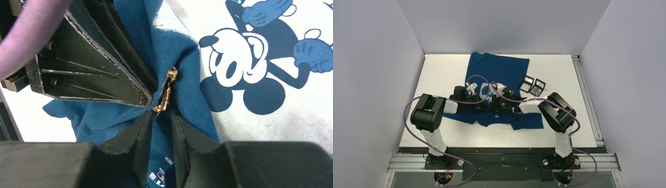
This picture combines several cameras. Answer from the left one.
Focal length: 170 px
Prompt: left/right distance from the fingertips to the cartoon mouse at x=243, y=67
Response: right by 0.060 m

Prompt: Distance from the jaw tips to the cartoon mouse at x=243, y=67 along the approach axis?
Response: 0.013 m

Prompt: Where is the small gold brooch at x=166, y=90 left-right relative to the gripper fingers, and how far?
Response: right by 0.005 m

